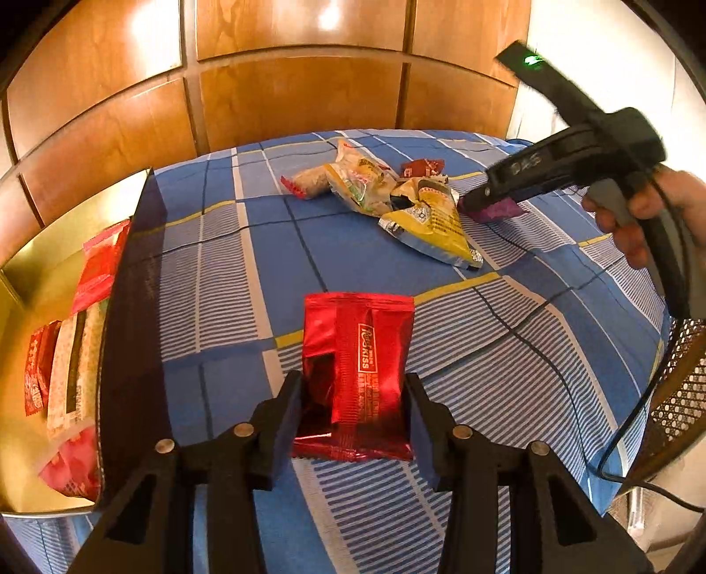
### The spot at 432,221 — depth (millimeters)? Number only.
181

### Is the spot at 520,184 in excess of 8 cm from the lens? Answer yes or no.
yes

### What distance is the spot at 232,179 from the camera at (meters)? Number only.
0.258

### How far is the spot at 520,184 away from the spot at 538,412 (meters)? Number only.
0.141

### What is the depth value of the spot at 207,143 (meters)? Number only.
0.348

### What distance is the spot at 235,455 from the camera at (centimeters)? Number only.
6.3

